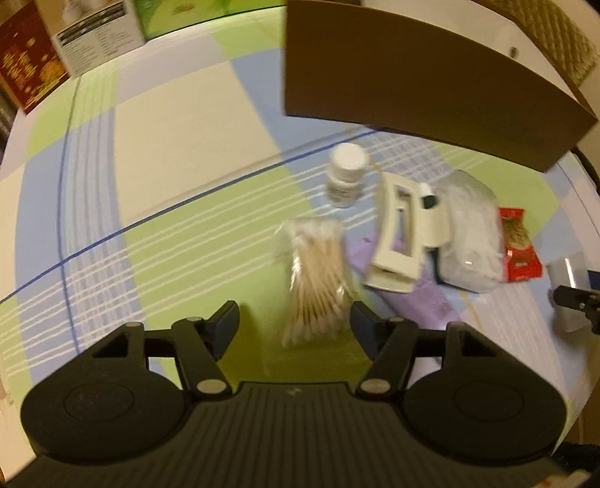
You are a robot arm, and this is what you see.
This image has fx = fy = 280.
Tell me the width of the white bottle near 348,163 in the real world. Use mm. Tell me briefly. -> Looks like 23 mm.
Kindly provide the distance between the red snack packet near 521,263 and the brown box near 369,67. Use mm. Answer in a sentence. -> It comes to 198 mm.
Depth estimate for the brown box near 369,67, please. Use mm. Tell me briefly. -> 179 mm or so.
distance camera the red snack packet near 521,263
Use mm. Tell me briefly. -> Depth: 170 mm.
